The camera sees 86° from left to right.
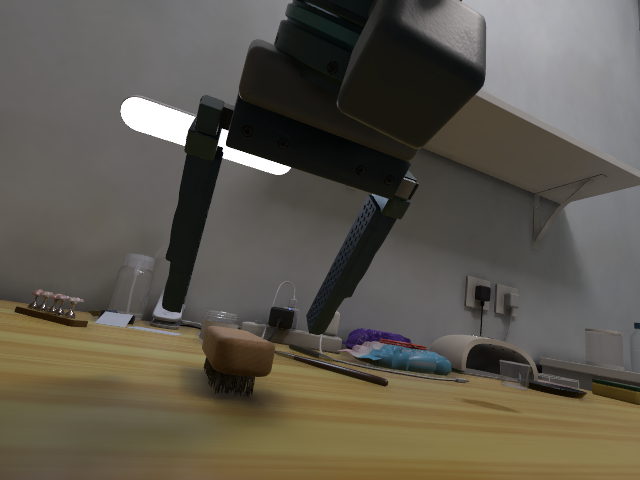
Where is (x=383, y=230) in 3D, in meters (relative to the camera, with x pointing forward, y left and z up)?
(0.188, -0.035, 0.005)

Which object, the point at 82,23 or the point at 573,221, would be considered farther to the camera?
the point at 573,221

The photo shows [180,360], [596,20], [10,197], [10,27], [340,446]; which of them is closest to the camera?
[340,446]

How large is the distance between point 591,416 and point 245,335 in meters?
0.408

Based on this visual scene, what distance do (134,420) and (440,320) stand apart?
0.863 metres

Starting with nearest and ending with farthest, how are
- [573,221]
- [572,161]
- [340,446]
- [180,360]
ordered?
[340,446], [180,360], [572,161], [573,221]

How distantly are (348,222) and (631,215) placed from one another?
1.221 m

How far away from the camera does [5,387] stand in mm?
152

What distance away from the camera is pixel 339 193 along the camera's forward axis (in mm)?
840

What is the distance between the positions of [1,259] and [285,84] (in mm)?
691

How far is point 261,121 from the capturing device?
0.448ft

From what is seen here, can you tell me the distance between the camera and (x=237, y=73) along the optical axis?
30.98 inches

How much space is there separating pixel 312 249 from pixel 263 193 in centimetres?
16.8

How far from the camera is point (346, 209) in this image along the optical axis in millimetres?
841

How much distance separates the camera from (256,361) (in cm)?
19.8

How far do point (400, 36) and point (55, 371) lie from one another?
235 mm

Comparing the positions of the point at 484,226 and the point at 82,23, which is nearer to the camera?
the point at 82,23

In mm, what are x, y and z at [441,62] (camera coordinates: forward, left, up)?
(63, -22, 33)

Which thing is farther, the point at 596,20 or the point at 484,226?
the point at 596,20

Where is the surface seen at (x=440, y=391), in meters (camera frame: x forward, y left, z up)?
(0.375, -0.132, -0.166)

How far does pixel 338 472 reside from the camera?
0.406 feet

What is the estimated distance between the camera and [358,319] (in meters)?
0.807

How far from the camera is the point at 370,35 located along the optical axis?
0.064m
